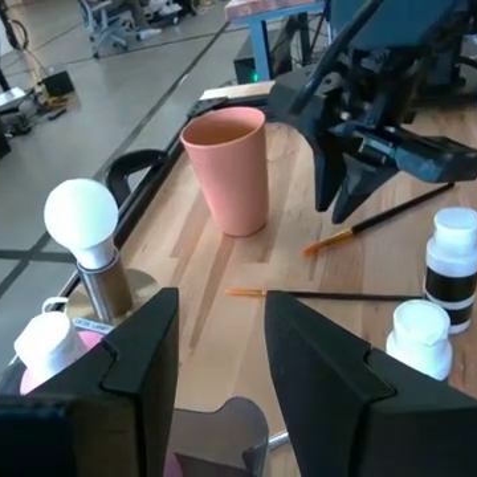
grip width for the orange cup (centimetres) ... 7
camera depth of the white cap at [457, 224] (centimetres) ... 27
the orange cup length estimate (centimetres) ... 14
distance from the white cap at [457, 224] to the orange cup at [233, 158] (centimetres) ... 20
